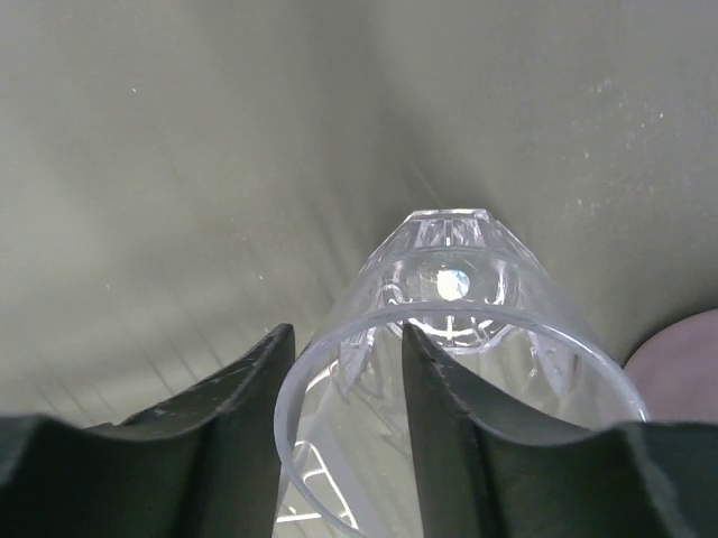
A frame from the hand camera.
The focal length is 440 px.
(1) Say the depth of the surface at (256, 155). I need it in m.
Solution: around 0.166m
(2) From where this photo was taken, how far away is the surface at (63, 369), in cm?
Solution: around 23.9cm
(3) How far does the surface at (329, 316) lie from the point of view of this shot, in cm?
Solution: around 18.0cm
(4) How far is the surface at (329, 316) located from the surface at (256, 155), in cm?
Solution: around 6.9cm
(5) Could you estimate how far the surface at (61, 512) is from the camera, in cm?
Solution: around 3.9cm
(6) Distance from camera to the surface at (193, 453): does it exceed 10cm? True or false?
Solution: false
